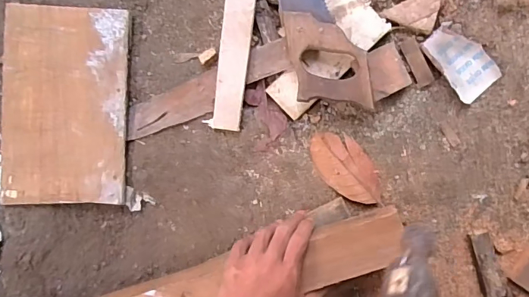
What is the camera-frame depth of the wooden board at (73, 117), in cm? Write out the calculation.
Opposite edges: (68, 7), (61, 204)
Real size across the view ≈ 26.7 cm
Apparent size = √((68 - 61)² + (204 - 7)²) = 197 px
Focal length ≈ 430 px
Distance from the camera = focal length × real size / apparent size = 430 × 26.7 / 197 = 58.3 cm
